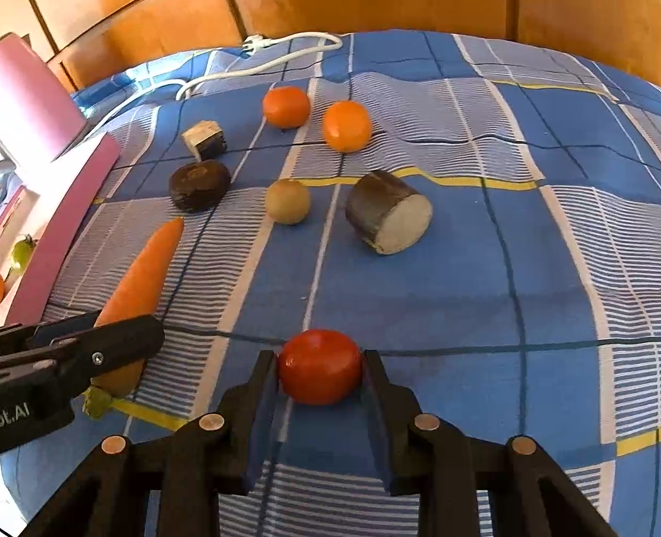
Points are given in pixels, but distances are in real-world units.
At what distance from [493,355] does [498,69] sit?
310 millimetres

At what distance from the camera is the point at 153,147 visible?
28.5 cm

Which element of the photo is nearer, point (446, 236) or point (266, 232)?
point (446, 236)

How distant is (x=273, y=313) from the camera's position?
0.496 ft

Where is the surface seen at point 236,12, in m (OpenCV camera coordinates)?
(-0.133, -0.376, 0.361)

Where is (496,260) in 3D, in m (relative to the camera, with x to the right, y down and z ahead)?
(0.081, -0.004, 0.146)

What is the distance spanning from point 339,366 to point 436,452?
0.050 meters

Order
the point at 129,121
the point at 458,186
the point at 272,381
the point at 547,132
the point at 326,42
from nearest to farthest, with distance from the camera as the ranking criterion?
1. the point at 272,381
2. the point at 458,186
3. the point at 547,132
4. the point at 129,121
5. the point at 326,42

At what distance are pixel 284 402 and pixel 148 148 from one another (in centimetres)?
29.6

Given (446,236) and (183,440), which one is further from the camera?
(446,236)

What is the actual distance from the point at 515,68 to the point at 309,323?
1.140 feet

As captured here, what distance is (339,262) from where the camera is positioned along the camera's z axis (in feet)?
0.535

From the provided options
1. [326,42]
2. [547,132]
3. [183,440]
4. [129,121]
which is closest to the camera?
[183,440]

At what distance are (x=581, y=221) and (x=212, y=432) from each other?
0.668 feet

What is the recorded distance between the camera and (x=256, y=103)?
277 mm

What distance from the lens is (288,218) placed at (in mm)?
178

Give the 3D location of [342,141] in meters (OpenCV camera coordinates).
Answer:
(0.009, -0.085, 0.210)

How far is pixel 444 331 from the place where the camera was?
5.10 inches

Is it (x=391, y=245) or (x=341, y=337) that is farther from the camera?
(x=391, y=245)

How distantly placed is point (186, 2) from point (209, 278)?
18.13 inches

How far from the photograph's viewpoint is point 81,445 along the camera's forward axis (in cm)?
11.8

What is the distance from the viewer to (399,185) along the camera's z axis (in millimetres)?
146

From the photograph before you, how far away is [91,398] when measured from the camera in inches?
4.31
